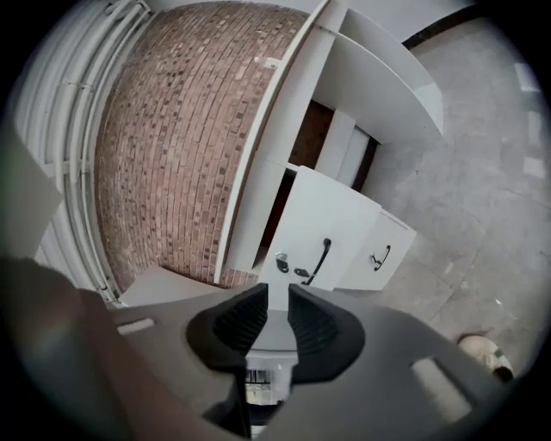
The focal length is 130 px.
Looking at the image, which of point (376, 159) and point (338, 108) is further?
point (376, 159)

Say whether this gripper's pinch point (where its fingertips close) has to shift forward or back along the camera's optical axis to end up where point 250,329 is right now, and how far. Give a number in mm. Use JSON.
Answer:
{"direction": "back", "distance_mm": 25}

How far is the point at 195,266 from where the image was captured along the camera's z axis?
42.88 inches

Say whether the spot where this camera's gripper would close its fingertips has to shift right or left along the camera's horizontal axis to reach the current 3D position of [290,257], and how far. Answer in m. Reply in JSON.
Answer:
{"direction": "right", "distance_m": 0.035}

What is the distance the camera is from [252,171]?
296 mm

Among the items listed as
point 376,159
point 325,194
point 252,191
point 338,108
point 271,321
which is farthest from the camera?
point 271,321

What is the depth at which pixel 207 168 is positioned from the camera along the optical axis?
824 mm

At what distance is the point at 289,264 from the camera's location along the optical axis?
0.230 meters

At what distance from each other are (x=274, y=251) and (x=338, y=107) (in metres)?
0.940

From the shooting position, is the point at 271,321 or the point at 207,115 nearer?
the point at 207,115

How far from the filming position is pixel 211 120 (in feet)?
2.352

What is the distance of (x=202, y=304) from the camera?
0.065 metres

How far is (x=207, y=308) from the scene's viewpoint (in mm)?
60

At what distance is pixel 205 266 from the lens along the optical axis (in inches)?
43.12

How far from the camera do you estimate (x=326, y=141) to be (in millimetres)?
697

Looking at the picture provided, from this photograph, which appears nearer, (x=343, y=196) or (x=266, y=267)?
(x=343, y=196)

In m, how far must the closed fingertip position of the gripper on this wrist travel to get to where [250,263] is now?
0.283

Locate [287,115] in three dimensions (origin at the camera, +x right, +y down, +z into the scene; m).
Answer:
(0.031, -0.242, 0.255)

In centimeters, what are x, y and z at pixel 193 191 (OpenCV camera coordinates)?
(-60.6, -20.9, 86.7)

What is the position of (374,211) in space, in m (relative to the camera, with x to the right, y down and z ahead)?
(0.193, -0.016, 0.217)

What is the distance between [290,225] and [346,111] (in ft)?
2.983

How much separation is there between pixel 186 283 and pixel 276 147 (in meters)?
1.315

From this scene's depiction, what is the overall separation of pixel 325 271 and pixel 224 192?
850mm

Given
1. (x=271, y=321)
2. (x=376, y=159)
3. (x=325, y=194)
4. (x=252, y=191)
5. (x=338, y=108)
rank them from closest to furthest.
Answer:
(x=325, y=194) < (x=252, y=191) < (x=338, y=108) < (x=376, y=159) < (x=271, y=321)

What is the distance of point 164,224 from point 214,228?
1.598 ft

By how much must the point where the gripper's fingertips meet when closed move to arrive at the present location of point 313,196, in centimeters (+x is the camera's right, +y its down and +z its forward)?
(6.8, -8.9, 9.0)

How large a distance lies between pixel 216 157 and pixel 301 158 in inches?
23.28
